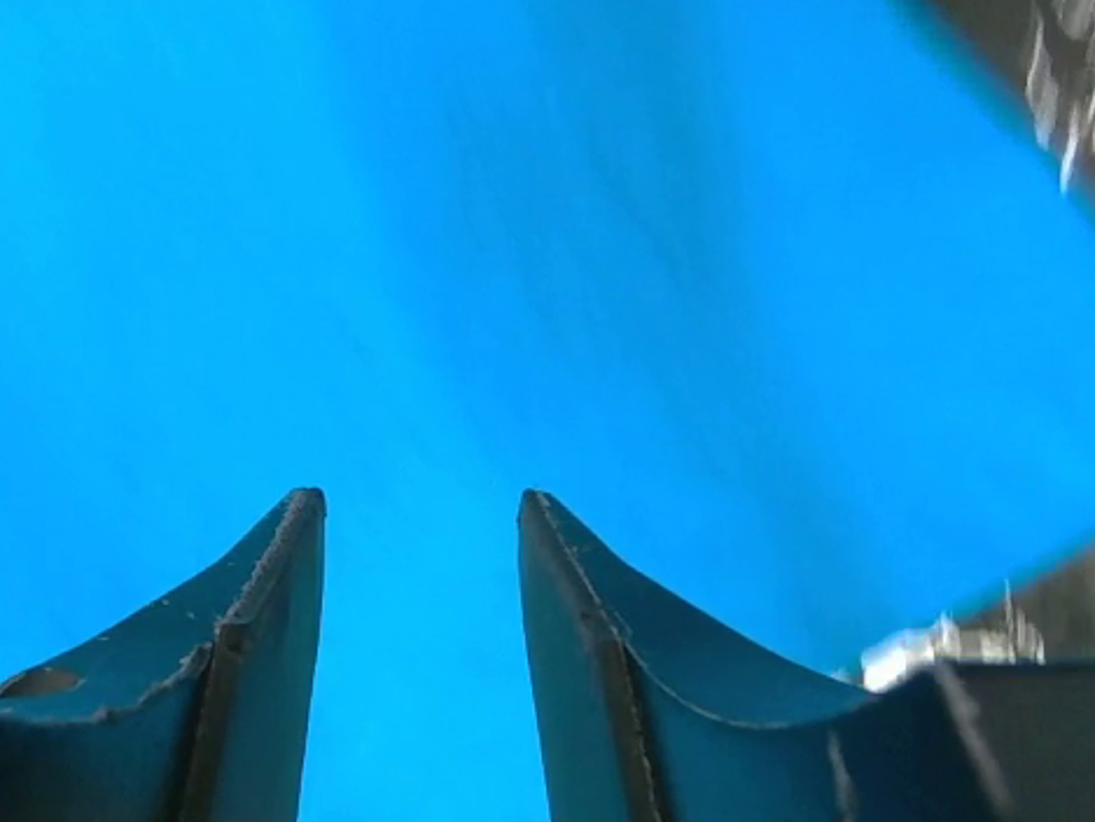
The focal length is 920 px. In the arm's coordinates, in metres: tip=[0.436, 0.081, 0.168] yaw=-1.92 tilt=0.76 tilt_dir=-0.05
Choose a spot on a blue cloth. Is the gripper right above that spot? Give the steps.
Blue cloth: at (164, 176)
Spot straight below the gripper: (551, 384)
Gap right in the image: about -0.134 m
Gap up in the image: about 0.069 m
Image right, in the arm's axes = (cos(yaw), sin(yaw)) = (cos(-1.92), sin(-1.92)) = (-0.342, -0.940)
Image up, in the arm's axes = (-sin(yaw), cos(yaw)) = (0.940, -0.342)
Move = gap right * image right + gap up * image up = -0.134 * (-0.342, -0.940) + 0.069 * (0.940, -0.342) = (0.111, 0.102) m
Target = tip + move = (0.436, 0.081) + (0.111, 0.102) = (0.547, 0.183) m
Length of the move = sqrt(0.111^2 + 0.102^2) = 0.151 m
Lined up (within 0.02 m)? 0.151 >= 0.02, so no
